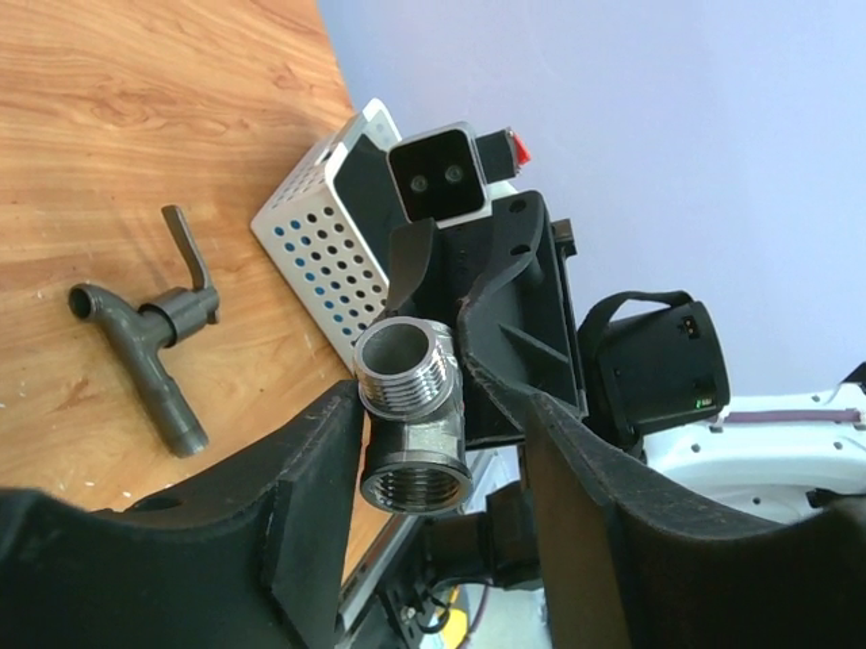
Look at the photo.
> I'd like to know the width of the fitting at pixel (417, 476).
2.1 centimeters
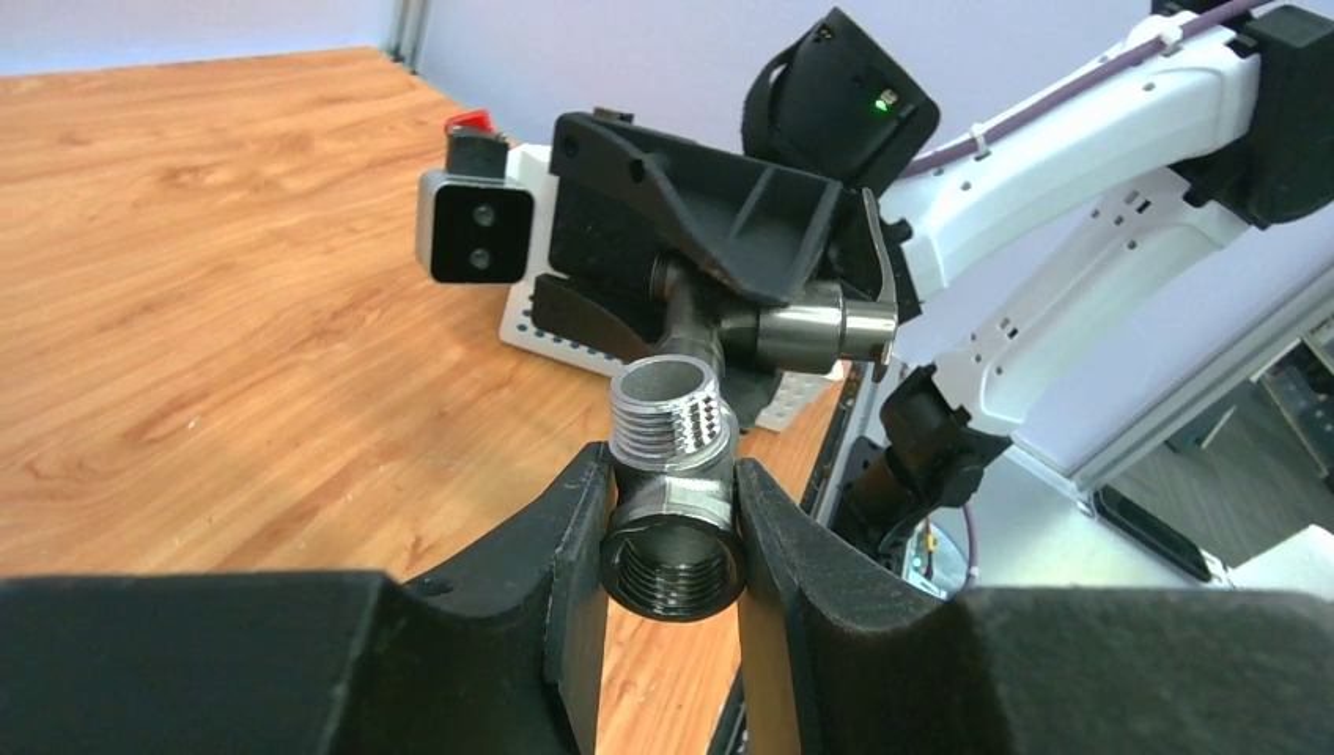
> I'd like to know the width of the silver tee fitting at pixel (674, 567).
2.1 centimeters
